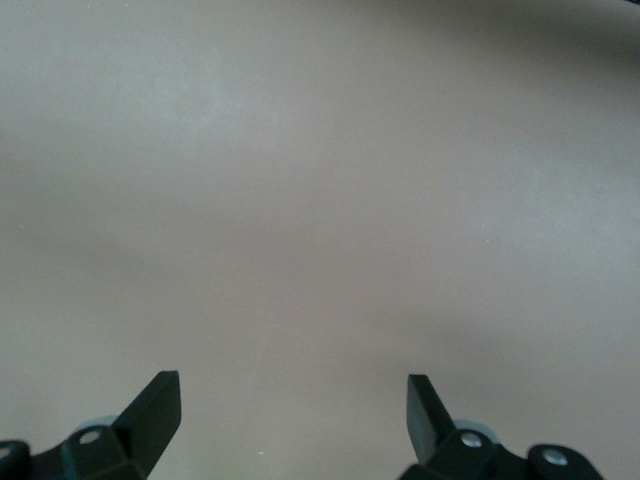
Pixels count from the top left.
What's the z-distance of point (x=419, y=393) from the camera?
13.1 cm from the camera.
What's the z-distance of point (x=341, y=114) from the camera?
54.5 cm from the camera.
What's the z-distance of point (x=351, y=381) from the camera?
59.1 cm from the camera.
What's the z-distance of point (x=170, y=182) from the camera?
56.7 cm from the camera.
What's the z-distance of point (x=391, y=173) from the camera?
55.2 cm from the camera.
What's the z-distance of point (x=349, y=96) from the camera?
54.2 cm from the camera.
